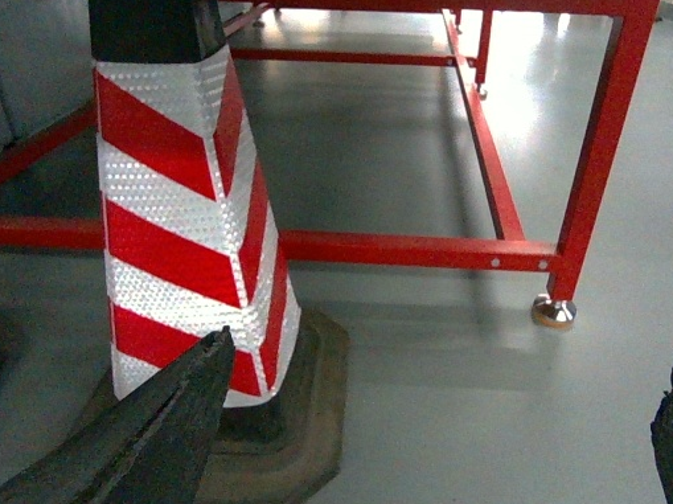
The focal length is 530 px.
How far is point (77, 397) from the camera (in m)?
0.782
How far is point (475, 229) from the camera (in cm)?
120.9
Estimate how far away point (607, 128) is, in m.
0.758
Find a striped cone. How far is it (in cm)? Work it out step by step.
Pixel: (193, 257)
Endpoints: (99, 160), (254, 149)
Size in pixels = √((254 − 99)² + (160 − 149)²) = 155 px
Physical size ≈ 16.6 cm
Distance = focal length × physical size ÷ size in pixels = 530 × 16.6 ÷ 155 = 56.8 cm
